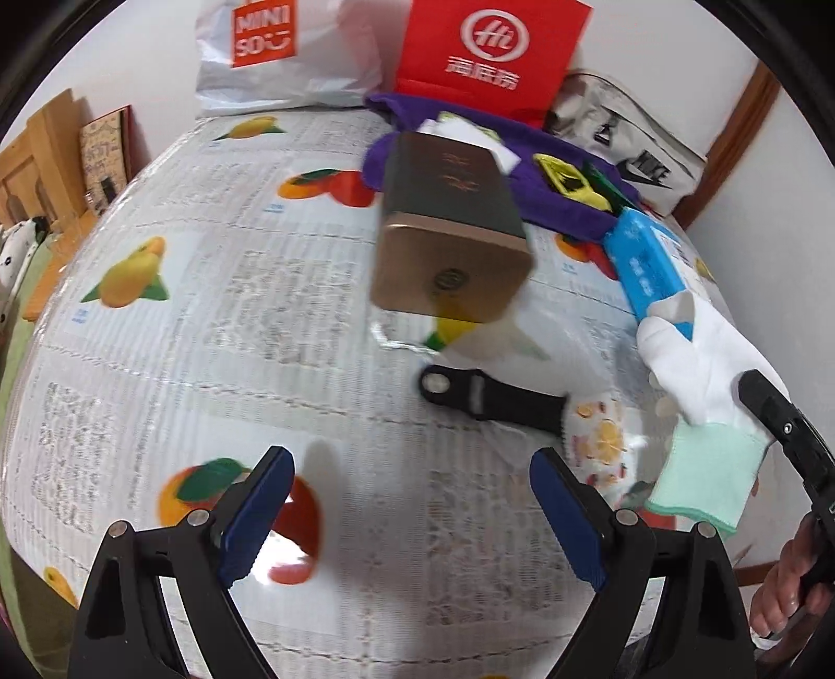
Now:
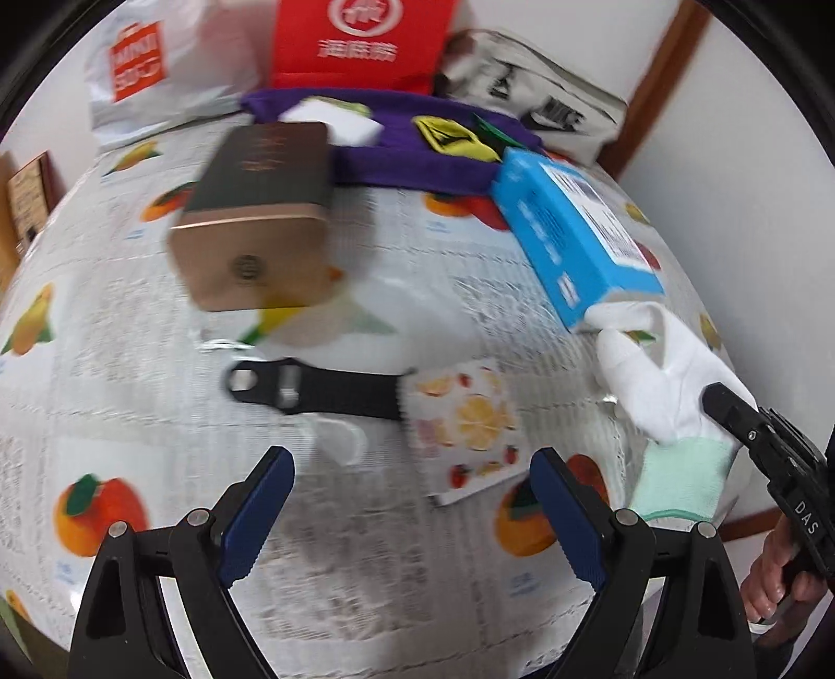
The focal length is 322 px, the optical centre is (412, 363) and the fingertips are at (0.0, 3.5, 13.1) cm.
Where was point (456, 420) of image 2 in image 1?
[595, 439]
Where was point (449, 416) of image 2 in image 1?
[591, 435]
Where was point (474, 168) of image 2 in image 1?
[598, 219]
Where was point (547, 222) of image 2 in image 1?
[654, 281]
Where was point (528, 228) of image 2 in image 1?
[637, 283]
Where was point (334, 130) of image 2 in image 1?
[499, 160]
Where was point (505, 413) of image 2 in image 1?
[622, 437]
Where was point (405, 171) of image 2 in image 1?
[544, 210]
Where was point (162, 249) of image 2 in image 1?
[312, 231]
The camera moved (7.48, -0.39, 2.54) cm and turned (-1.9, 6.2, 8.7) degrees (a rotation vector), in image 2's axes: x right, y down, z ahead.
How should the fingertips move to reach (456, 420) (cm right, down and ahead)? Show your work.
Same point in image 1: (595, 439)
Lens distortion: too large to triangulate
Depth ≈ 15.4 cm
Right of the camera = (x − centre x) × depth ÷ focal length = (456 − 412) × 15.4 ÷ 322 = 2.1 cm
Down from the camera = (y − centre y) × depth ÷ focal length = (420 − 363) × 15.4 ÷ 322 = 2.7 cm
Offset = (right, down, depth) − fingertips = (2.1, 2.7, 15.4) − (0.0, 3.5, 13.1) = (2.1, -0.8, 2.3) cm
Between the fingers? no
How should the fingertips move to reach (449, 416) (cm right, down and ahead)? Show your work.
Same point in image 1: (591, 435)
Lens distortion: too large to triangulate
Depth ≈ 15.4 cm
Right of the camera = (x − centre x) × depth ÷ focal length = (449 − 412) × 15.4 ÷ 322 = 1.8 cm
Down from the camera = (y − centre y) × depth ÷ focal length = (416 − 363) × 15.4 ÷ 322 = 2.5 cm
Offset = (right, down, depth) − fingertips = (1.8, 2.5, 15.4) − (0.0, 3.5, 13.1) = (1.8, -1.0, 2.3) cm
Between the fingers? no
